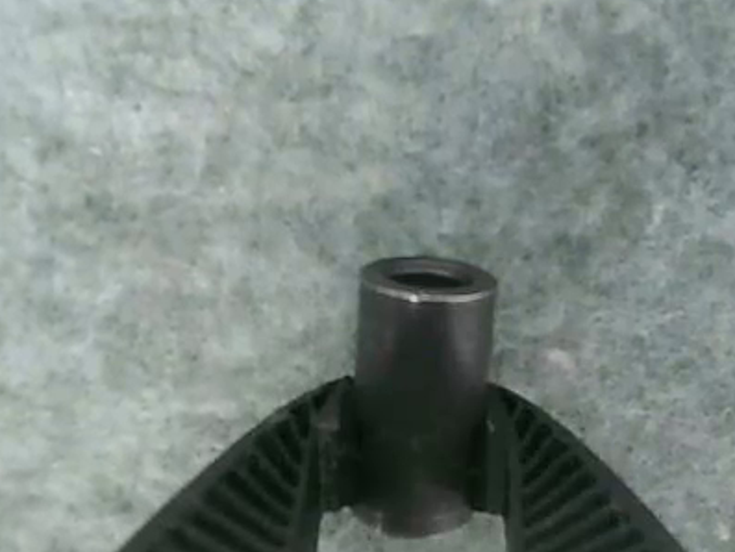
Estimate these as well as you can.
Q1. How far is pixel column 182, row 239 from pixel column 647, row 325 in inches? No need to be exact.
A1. 3 in.

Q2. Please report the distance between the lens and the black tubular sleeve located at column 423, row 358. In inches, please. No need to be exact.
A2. 4 in.

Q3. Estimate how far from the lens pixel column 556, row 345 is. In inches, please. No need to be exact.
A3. 5 in.

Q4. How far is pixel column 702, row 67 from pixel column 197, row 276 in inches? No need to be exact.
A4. 3 in.

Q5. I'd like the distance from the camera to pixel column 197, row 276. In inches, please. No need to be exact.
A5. 5 in.

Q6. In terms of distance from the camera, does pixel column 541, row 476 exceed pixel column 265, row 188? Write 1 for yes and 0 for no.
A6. 0

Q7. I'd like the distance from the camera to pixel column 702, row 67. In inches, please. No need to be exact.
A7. 5 in.

